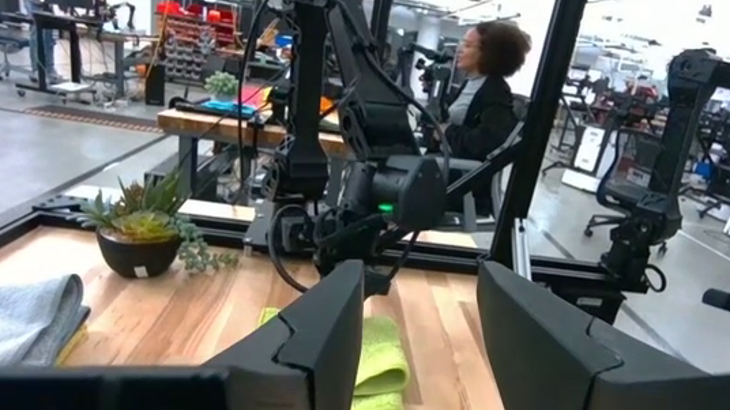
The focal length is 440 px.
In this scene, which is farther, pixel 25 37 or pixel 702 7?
pixel 25 37

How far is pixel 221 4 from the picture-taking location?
4.444 metres

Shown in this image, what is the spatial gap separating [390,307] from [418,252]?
0.601 ft

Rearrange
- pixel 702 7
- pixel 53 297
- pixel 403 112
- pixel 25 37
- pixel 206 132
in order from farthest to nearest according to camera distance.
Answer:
pixel 25 37 → pixel 702 7 → pixel 206 132 → pixel 403 112 → pixel 53 297

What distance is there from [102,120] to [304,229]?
4987mm

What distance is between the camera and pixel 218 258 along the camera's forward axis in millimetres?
679

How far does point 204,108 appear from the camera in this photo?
183.5 centimetres

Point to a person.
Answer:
[481,82]

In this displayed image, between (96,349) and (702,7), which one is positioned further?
(702,7)

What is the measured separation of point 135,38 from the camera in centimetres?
481.0

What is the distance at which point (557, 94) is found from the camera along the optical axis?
663 mm

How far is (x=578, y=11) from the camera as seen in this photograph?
24.36 inches

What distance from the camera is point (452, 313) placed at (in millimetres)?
629

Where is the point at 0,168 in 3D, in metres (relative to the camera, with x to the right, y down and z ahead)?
(-2.559, -0.258, 3.216)

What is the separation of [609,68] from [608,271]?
4.866 meters

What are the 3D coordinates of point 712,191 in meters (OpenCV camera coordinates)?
(3.847, -0.150, 4.629)

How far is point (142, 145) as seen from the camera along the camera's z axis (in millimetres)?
4237

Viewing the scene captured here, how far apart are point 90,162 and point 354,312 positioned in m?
4.145
